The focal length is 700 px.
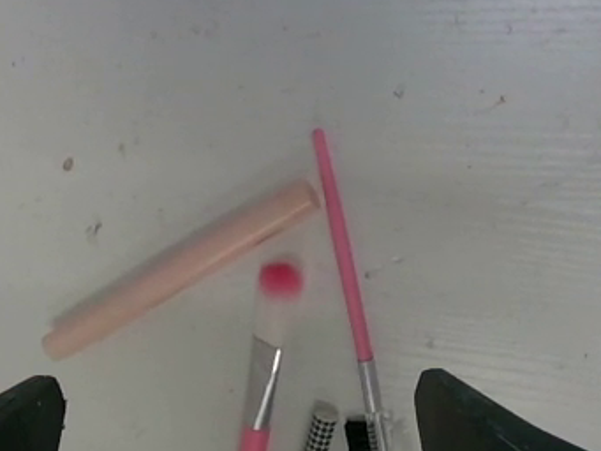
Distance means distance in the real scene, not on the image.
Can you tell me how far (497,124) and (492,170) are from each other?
0.015 metres

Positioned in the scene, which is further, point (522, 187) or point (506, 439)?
point (522, 187)

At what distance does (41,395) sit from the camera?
0.424ft

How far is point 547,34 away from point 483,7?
2.1 centimetres

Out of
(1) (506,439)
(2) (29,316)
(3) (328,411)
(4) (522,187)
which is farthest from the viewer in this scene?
(2) (29,316)

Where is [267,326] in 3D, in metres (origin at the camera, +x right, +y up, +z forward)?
(-0.013, -0.038, 0.261)

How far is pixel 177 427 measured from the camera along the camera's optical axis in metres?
0.281

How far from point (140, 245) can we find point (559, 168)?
15.3cm

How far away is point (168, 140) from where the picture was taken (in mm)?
259

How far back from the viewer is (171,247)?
0.267 m

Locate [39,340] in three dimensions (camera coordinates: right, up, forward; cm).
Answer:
(-11.1, -4.9, 28.9)

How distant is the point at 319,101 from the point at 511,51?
0.063 metres

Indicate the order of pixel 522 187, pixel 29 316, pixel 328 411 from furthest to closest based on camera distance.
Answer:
pixel 29 316 > pixel 328 411 > pixel 522 187

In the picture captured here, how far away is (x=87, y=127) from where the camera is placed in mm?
265

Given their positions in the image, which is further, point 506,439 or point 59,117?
point 59,117

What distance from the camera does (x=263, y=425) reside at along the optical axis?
268 millimetres

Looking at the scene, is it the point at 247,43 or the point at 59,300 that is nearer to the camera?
the point at 247,43

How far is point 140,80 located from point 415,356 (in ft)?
0.465

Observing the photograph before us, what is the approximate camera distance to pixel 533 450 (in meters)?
0.096

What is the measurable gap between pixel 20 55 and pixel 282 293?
0.441 feet

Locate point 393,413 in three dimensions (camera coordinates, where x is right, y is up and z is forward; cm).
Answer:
(3.5, -7.1, 25.9)

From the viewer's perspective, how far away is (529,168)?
0.233m

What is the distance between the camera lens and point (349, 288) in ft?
0.825
